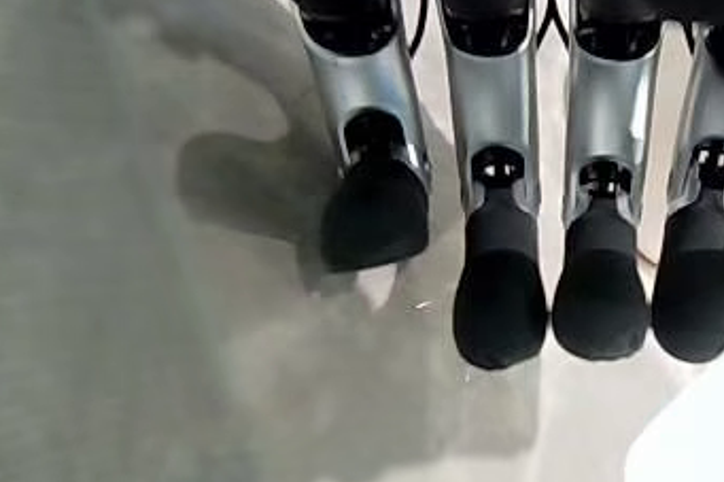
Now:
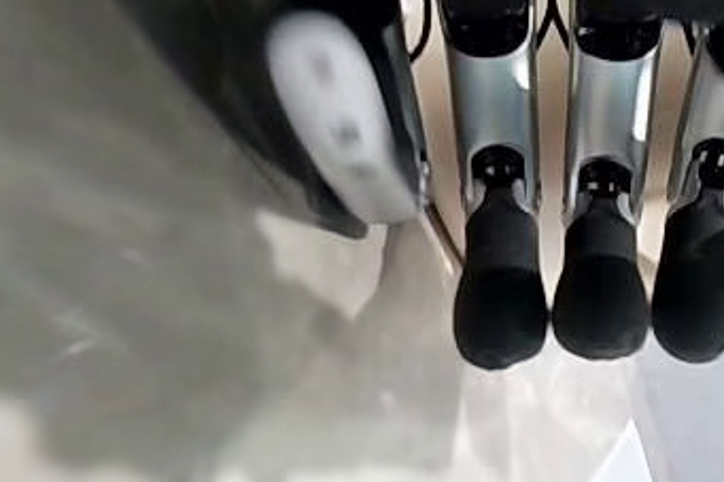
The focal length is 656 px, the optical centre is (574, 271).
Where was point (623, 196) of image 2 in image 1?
moved
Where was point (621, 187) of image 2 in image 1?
moved
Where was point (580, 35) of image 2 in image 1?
on the gripper
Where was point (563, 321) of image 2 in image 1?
on the gripper
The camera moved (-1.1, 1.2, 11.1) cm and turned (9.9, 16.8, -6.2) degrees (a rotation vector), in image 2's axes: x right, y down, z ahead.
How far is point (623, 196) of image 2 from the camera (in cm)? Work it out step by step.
Match in image 1: it moved, so can't triangulate
Depth: about 14.0 cm
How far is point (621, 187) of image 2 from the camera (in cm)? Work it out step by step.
Match in image 1: it moved, so can't triangulate
Depth: about 14.0 cm
